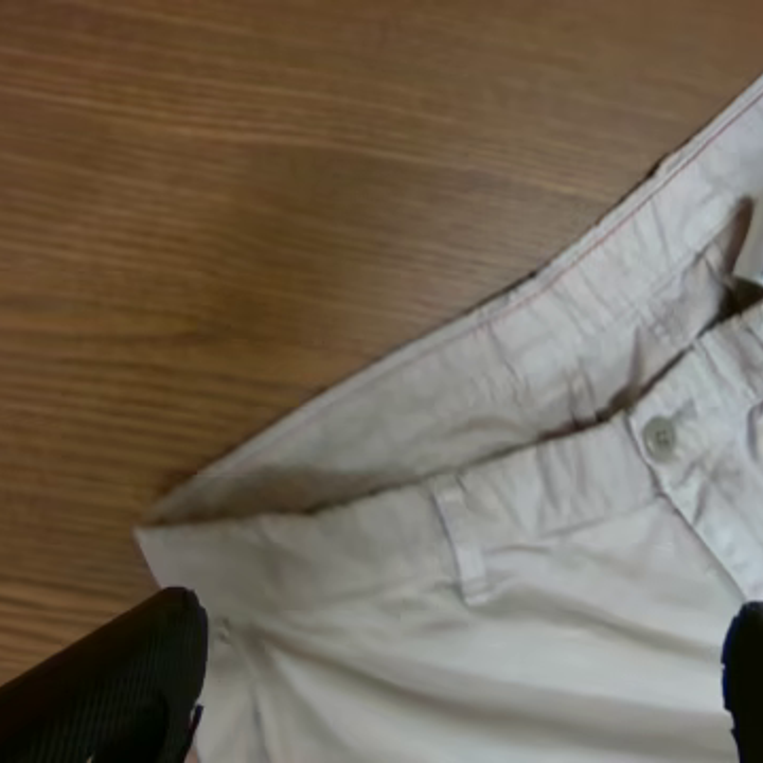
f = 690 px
### Panning which way, right or left, would be sensible if you want the beige shorts @ x=622, y=463 centred in the shot?
Right

### From the camera's perspective, should a hand pushing the button @ x=660, y=431 sideways toward the gripper start on its left or right side?
Right

